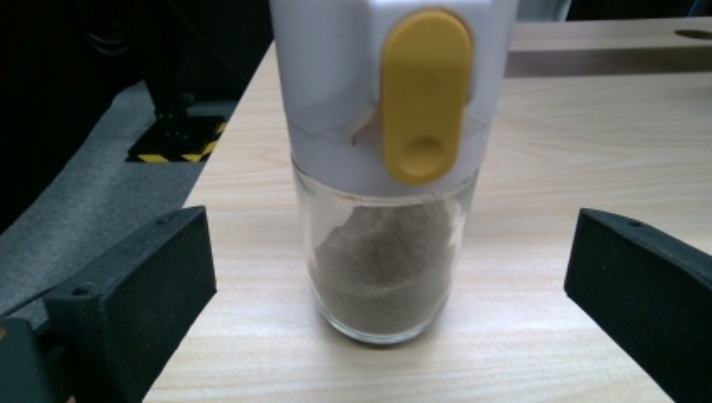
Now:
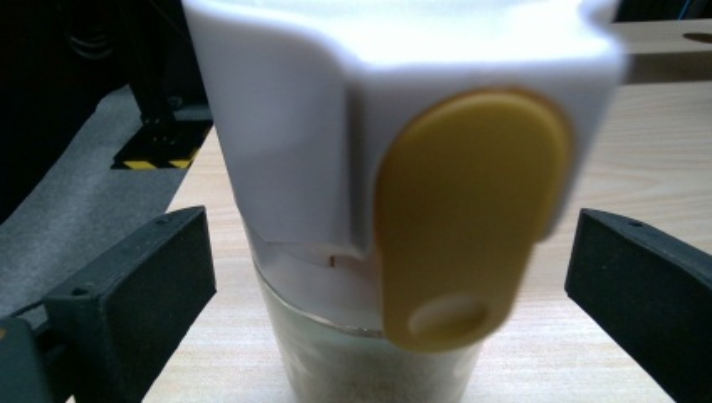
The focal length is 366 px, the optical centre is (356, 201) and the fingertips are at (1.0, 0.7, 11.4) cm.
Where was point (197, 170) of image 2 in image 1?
[225, 144]
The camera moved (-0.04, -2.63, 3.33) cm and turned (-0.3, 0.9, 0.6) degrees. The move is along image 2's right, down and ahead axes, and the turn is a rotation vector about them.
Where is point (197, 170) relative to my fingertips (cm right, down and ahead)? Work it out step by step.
Match in image 1: (225, 144)
Lens distortion: small
Corrected for the turn = (225, 144) rotated by (0.3, -0.9, -0.6) degrees = (218, 143)
Disparity in y = 143 − 170 = -27 px
Pixels from centre = 143 − 201 = -58 px
Depth = (focal length × move down − pixels from centre × move ahead) / disparity = (366 × (-2.63) − (-58) × 3.33) / (-27) = (-962.58 − (-193.14)) / (-27) = -769.44 / (-27) = 28.5 cm
Right of the camera = (x − centre x) × depth / focal length = (197 − 356) × 28.5 / 366 = -12.4 cm
Down from the camera = (y − centre y) × depth / focal length = (170 − 201) × 28.5 / 366 = -2.4 cm
From the fingertips = (right, down, depth) − fingertips = (-12.4, -2.4, 28.5) − (1.0, 0.7, 11.4) = (-13.4, -3.1, 17.1) cm
Would the fingertips close on that exact spot? no
